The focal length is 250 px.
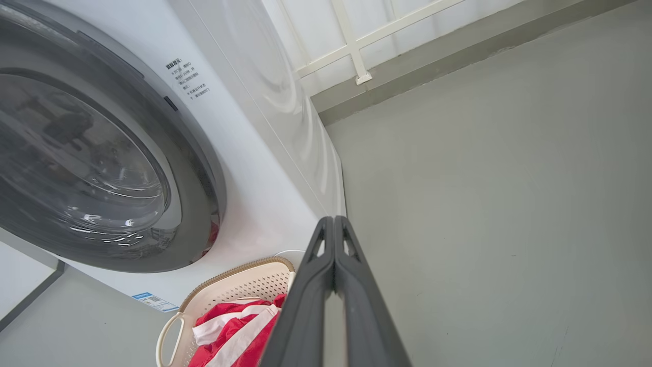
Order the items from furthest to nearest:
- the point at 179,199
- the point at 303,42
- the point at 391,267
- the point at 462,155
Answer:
the point at 303,42, the point at 462,155, the point at 391,267, the point at 179,199

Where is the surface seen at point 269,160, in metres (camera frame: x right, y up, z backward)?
(-0.086, 0.033, -0.384)

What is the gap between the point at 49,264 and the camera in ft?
4.143

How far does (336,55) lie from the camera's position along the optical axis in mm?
1080

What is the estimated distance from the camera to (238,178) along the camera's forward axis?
40.6cm

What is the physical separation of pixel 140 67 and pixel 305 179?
0.295 m

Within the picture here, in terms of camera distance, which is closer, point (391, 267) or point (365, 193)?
point (391, 267)

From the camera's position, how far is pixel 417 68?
1.057 meters

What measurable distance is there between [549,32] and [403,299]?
1.184 meters

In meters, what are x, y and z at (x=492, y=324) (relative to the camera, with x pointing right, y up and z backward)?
(0.269, -0.231, -0.392)

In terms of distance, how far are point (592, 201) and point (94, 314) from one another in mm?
1538

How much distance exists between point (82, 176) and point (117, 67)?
0.341 m

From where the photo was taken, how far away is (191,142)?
0.326 metres

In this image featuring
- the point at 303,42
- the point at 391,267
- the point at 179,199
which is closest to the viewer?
the point at 179,199

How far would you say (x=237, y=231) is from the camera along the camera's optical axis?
48.9 centimetres

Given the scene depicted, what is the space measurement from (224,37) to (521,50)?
111.8cm

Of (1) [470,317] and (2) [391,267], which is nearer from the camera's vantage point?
(1) [470,317]

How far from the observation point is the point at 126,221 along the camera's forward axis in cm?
49.6

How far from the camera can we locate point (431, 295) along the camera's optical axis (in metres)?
0.467

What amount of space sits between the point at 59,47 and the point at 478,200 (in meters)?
0.725

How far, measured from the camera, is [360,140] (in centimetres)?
96.7

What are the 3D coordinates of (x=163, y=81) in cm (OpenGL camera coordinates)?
(-20.4, 12.6, -30.9)

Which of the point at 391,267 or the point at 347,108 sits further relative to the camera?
the point at 347,108
